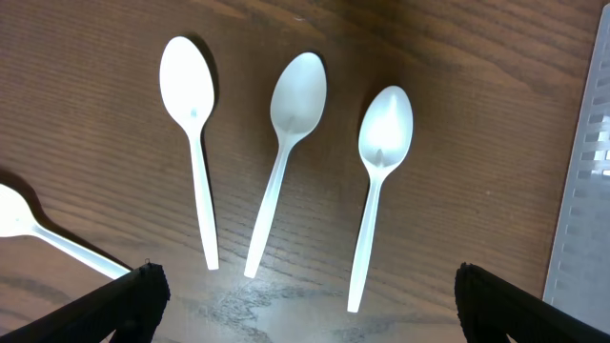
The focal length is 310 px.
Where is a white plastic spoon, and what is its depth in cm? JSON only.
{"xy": [185, 76], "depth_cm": 22.0}
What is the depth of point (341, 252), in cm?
23.4
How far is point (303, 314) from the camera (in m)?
0.23
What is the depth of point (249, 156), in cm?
23.1
